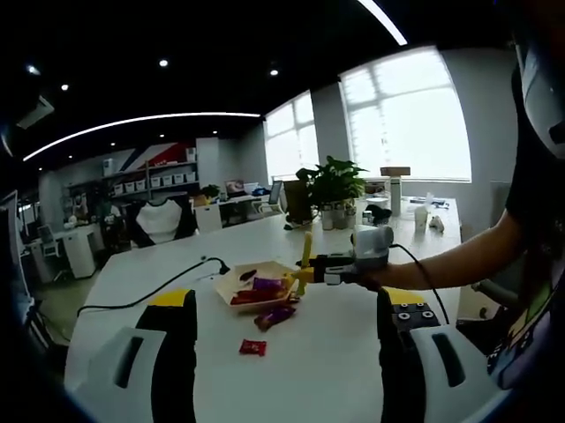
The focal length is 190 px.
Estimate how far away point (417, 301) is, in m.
0.075
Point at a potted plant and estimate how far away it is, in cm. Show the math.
Position in the image: (334, 185)
Edge pixels: (310, 204), (362, 179)
Size in the image = √((362 − 310)² + (204 − 179)²) = 58 px
Physical size ≈ 30.6 cm
Depth = focal length × physical size / size in the image = 190 × 30.6 / 58 = 100.2 cm
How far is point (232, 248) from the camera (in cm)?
74.1
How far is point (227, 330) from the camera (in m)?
0.284
